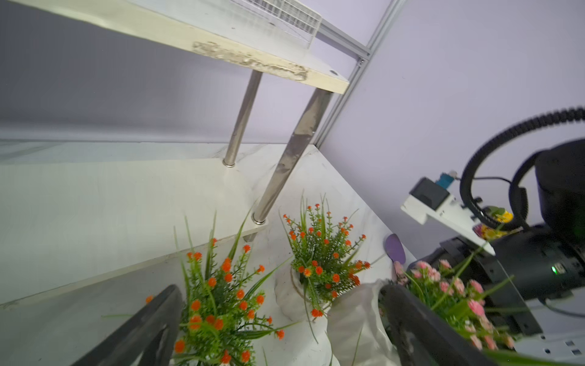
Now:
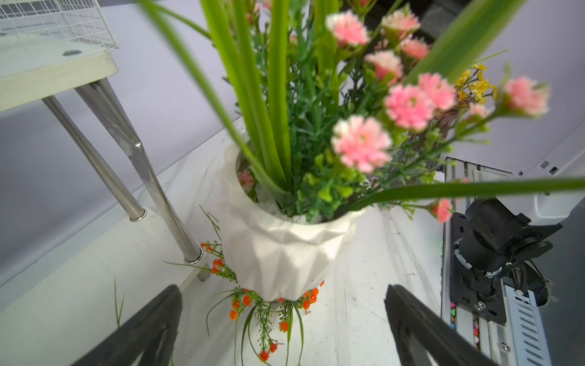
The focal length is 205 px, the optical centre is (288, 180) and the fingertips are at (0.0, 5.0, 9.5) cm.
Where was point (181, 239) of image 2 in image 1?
[263, 205]
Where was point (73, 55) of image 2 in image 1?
[337, 75]
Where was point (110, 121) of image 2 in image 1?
[313, 111]
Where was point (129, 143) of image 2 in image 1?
[308, 127]
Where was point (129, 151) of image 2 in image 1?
[301, 131]
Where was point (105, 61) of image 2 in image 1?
[346, 86]
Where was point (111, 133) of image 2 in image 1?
[303, 115]
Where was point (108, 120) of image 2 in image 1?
[313, 110]
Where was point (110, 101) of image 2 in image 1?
[324, 102]
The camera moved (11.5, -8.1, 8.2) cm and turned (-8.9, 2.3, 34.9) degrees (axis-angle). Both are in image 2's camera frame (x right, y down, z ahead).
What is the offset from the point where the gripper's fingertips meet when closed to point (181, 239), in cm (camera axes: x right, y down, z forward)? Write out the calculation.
Match in image 1: (263, 205)
Lens distortion: small
Without the rotation = (263, 205) rotated by (8.9, -2.3, -34.9) degrees = (265, 187)
Disparity in x = 265 - 181 = 84 px
Pixels from centre = 265 - 288 = -23 px
Depth = (focal length * move right - pixels from centre * move ahead) / disparity = (205 * 11.5 - (-23) * 8.2) / 84 = (2357.5 - (-188.6)) / 84 = 2546.1 / 84 = 30.3 cm
Right of the camera ~ -15.8 cm
Down from the camera ~ 8.2 cm
From the fingertips = (right, down, depth) - fingertips = (-15.8, 8.2, 30.3) - (0.0, 5.0, 9.5) = (-15.8, 3.2, 20.8) cm
Between the fingers? no
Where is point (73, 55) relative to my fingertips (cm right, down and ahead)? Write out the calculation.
Match in image 1: (337, 75)
Lens distortion: small
Without the rotation = (337, 75) rotated by (8.9, -2.3, -34.9) degrees = (248, 25)
Disparity in x = 248 - 73 = 175 px
Pixels from centre = 248 - 288 = -40 px
Depth = (focal length * move right - pixels from centre * move ahead) / disparity = (205 * 11.5 - (-40) * 8.2) / 175 = (2357.5 - (-328)) / 175 = 2685.5 / 175 = 15.3 cm
Right of the camera ~ -16.1 cm
Down from the camera ~ -8.7 cm
From the fingertips = (right, down, depth) - fingertips = (-16.1, -8.7, 15.3) - (0.0, 5.0, 9.5) = (-16.1, -13.7, 5.8) cm
Between the fingers? no
